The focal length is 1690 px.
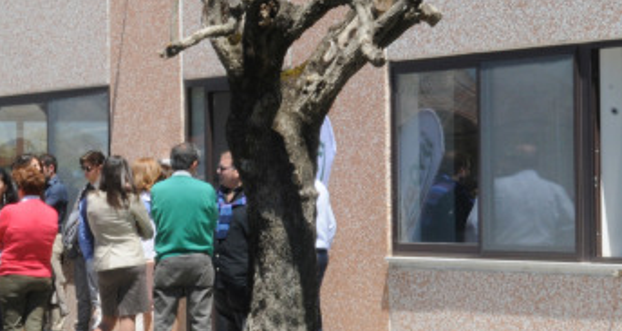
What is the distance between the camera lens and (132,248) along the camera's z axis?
1220 centimetres

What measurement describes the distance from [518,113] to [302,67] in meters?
3.86

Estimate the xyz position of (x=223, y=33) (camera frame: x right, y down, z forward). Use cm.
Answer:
(-46, -69, 878)

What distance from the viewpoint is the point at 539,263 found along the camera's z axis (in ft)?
41.3

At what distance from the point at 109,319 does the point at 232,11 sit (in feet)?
13.1

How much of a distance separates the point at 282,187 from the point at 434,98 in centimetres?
454

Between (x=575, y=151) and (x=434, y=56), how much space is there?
1.62 meters

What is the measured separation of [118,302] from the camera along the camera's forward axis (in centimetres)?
1231

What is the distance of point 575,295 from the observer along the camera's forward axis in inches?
484

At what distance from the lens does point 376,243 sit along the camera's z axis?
46.3 ft

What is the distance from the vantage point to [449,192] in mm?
13675

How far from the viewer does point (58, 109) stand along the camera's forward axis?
18.5m

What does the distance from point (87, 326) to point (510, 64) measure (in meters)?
5.38

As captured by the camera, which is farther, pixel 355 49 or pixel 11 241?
pixel 11 241

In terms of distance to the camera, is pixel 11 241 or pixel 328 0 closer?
pixel 328 0

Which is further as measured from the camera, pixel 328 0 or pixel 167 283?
pixel 167 283

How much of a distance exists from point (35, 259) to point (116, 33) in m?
5.80

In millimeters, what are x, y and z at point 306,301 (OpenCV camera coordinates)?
(-26, 757, 9480)

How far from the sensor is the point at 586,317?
1219 cm

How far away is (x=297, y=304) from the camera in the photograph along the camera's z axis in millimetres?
9424

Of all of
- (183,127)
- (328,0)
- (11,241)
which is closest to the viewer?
(328,0)

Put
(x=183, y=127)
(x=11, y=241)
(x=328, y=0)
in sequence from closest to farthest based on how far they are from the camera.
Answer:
(x=328, y=0) → (x=11, y=241) → (x=183, y=127)

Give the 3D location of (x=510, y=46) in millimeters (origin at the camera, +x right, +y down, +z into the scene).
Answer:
(1510, -903, 12848)
